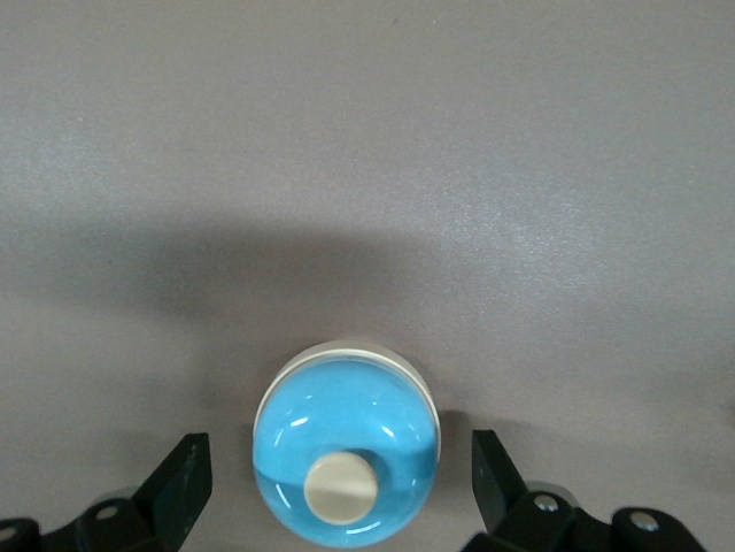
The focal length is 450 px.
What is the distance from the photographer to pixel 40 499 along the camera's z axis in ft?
0.520

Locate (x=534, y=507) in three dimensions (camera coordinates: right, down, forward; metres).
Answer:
(0.038, 0.053, 0.103)

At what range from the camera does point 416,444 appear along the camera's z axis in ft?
0.405

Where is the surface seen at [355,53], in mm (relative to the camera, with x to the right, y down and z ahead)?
(-5, -75, 148)

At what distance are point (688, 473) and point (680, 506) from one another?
0.012 m

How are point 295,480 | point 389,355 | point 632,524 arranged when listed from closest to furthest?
point 632,524
point 295,480
point 389,355

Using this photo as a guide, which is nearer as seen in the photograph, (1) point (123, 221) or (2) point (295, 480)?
(2) point (295, 480)

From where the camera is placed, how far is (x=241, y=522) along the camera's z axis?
0.158 metres

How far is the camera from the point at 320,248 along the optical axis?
0.500ft

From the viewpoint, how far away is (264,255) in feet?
0.501

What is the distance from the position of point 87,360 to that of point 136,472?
0.142 ft

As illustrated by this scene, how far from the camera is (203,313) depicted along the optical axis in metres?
0.154

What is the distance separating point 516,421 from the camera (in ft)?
0.510

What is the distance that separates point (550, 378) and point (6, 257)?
0.638 ft

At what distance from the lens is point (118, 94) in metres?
0.150

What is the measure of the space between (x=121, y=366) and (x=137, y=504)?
0.193ft

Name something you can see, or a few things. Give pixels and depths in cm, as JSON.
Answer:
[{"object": "blue bell", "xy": [346, 437], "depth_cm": 11.9}]

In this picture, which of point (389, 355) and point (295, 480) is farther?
point (389, 355)
